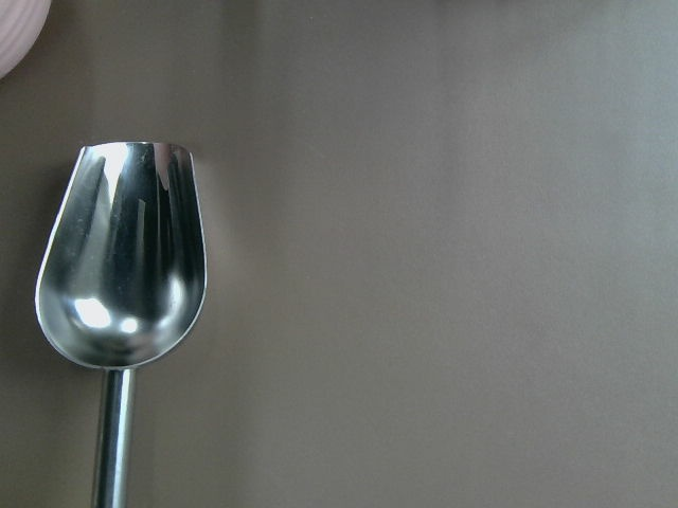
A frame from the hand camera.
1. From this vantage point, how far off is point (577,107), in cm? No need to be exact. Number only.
34
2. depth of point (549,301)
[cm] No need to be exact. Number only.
34
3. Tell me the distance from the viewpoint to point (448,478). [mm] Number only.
326
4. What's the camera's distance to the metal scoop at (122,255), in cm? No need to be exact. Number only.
31
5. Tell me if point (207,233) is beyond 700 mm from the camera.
No.
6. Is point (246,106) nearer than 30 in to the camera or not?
Yes.
